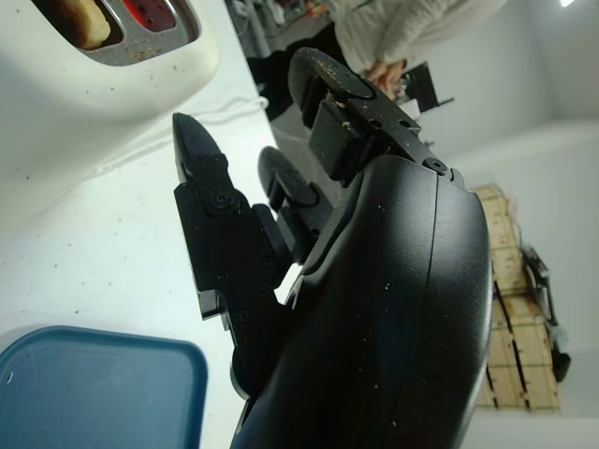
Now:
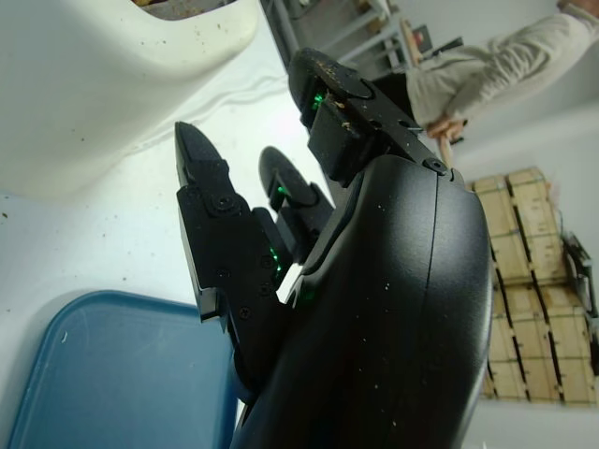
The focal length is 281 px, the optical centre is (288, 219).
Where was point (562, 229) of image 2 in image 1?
[520, 242]
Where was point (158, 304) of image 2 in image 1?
[114, 337]
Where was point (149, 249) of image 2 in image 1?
[106, 278]
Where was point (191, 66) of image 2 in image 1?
[142, 110]
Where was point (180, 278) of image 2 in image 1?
[138, 309]
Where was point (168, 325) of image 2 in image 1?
[125, 360]
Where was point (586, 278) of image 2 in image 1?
[545, 288]
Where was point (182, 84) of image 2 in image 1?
[134, 126]
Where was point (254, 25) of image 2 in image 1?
[215, 62]
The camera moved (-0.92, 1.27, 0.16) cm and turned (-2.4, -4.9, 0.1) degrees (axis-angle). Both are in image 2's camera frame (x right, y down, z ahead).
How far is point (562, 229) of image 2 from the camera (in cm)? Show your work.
In image 1: (520, 242)
Lens distortion: small
Corrected for the turn = (520, 242) rotated by (2.4, 4.9, -0.1) degrees = (563, 231)
Disparity in y = 231 - 229 = 2 px, too small to triangulate
Depth by eye ≈ 187.0 cm
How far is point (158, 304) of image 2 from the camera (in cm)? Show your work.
In image 1: (114, 337)
Lens distortion: small
Corrected for the turn = (114, 337) rotated by (2.4, 4.9, -0.1) degrees = (148, 319)
Disparity in y = 319 - 304 = 15 px
Pixels from centre = 319 - 219 = 100 px
Depth = (focal length × move down - pixels from centre × move ahead) / disparity = (281 × 1.27 - 100 × 0.16) / 15 = (356.87 - 16) / 15 = 340.87 / 15 = 22.7 cm
